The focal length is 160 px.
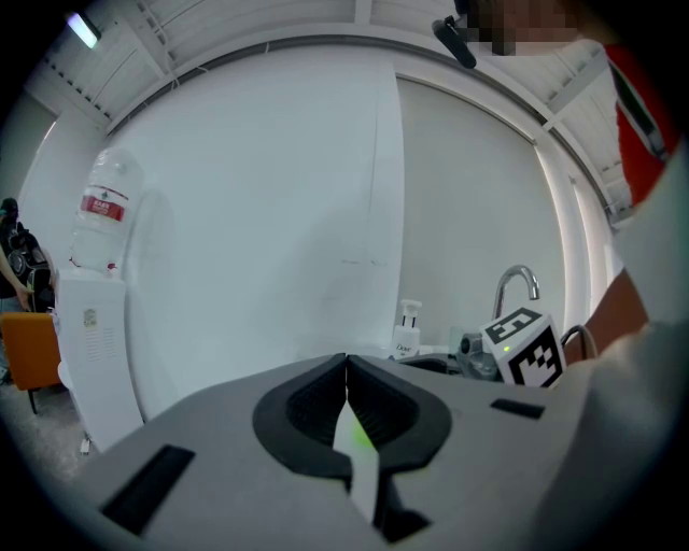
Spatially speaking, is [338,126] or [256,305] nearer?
[256,305]

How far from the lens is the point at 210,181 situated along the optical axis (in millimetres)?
440

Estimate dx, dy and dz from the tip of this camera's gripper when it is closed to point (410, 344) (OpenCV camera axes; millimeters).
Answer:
(112, 72, 160)

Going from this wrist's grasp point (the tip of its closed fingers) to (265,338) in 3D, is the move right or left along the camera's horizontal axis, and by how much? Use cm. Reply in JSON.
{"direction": "left", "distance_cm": 21.6}

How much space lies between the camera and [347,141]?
453mm

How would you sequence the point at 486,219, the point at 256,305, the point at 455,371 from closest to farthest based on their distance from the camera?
the point at 455,371
the point at 256,305
the point at 486,219

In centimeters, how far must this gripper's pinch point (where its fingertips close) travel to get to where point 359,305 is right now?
28.7

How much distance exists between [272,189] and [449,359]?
56.7cm

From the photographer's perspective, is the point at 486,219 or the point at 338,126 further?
the point at 486,219

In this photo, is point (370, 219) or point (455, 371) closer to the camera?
point (455, 371)

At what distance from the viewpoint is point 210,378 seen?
37.2 cm

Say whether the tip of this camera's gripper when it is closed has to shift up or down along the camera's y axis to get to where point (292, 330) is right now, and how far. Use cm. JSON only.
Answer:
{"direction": "down", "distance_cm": 8.7}

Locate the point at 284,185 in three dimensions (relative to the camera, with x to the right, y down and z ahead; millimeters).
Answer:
(-179, -270, 435)

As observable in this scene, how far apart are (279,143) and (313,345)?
661 millimetres

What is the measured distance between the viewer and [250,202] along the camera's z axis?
43.0 centimetres

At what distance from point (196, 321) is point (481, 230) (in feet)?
3.87

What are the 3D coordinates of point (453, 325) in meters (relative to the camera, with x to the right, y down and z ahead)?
(0.441, 0.202, 0.571)

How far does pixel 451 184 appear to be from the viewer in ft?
2.08

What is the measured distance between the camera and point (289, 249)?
414 mm

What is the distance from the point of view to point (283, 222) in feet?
1.38

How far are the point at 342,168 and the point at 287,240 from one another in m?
0.27

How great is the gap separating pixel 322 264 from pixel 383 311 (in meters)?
0.20

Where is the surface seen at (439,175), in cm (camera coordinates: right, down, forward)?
(45.0, -47.3, 63.6)

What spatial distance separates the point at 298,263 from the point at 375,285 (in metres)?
0.20

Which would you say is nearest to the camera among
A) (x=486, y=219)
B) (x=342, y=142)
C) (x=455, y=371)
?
(x=455, y=371)

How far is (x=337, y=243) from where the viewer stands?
414mm

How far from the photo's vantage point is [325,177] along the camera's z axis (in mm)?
437
